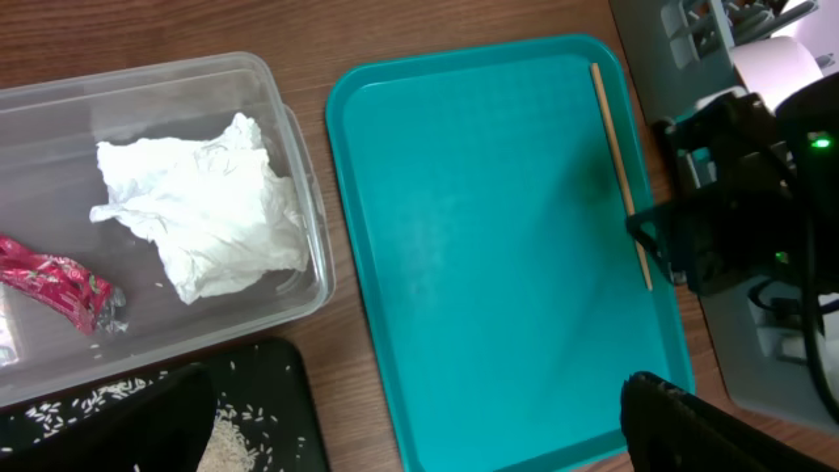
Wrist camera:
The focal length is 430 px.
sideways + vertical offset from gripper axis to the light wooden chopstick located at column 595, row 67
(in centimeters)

Right by 18.3 cm, up by 3.7 cm

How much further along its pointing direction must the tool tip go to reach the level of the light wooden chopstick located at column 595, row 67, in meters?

Roughly 0.405 m

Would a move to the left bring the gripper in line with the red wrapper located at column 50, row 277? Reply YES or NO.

YES

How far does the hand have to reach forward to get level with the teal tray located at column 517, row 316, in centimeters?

Roughly 26.8 cm

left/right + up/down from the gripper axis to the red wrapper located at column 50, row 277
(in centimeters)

Left by 28.3 cm, down by 9.7 cm

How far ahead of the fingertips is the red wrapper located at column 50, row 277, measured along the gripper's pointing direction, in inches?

Roughly 8.0 in

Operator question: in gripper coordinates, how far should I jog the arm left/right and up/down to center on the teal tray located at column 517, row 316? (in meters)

Right by 0.094 m, down by 0.180 m

